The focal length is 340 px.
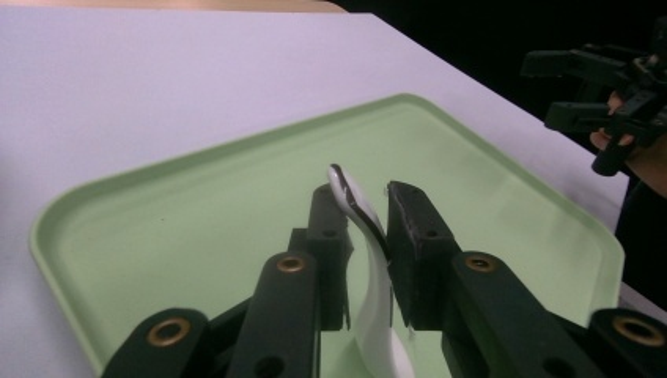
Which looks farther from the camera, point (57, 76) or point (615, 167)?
point (615, 167)

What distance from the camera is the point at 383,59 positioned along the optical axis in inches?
19.06

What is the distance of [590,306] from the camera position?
25.7cm

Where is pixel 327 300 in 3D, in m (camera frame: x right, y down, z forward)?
(-0.001, 0.024, 0.074)

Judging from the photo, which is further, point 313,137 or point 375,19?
point 375,19

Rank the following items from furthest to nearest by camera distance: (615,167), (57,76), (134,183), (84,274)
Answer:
(615,167), (57,76), (134,183), (84,274)

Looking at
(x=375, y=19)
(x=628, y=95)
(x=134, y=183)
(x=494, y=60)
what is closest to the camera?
(x=134, y=183)

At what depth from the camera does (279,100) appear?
32.0 centimetres

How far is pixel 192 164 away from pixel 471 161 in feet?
0.892

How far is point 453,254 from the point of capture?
0.073m

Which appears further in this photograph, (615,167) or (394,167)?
(615,167)

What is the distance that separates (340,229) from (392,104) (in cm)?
32.9

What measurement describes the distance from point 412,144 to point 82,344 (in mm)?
294

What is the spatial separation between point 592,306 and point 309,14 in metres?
0.492

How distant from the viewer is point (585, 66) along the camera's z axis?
31.8cm

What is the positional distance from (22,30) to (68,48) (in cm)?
3.4

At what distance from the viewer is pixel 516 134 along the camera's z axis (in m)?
0.450

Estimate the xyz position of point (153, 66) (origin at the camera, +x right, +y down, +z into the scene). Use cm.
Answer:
(-15.4, -10.5, 29.2)

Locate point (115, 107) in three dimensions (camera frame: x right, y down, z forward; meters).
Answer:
(-0.156, -0.058, 0.243)

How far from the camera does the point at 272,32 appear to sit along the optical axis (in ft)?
1.394

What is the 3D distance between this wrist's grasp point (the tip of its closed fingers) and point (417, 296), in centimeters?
4.2

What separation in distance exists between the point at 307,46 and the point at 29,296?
14.79 inches

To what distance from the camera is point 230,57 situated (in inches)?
13.66

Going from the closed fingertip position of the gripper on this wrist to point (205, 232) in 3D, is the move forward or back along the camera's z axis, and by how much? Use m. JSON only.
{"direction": "forward", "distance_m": 0.081}

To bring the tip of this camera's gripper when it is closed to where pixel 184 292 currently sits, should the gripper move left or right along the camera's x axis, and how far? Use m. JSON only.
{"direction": "left", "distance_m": 0.083}

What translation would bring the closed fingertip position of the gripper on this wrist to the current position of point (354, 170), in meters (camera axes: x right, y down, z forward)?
(0.008, -0.021, 0.166)

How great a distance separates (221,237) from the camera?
195mm
